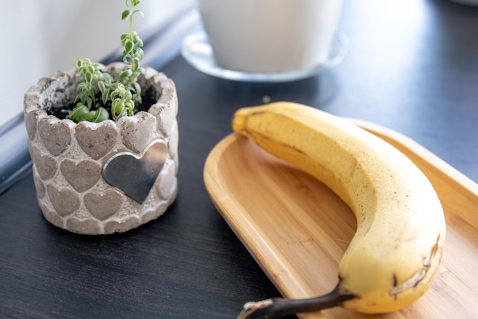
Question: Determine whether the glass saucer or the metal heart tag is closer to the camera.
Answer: the metal heart tag

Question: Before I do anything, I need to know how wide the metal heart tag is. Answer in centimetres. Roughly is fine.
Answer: roughly 4 cm

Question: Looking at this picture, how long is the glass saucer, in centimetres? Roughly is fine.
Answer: roughly 13 cm

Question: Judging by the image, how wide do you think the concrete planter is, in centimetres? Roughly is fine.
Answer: roughly 9 cm

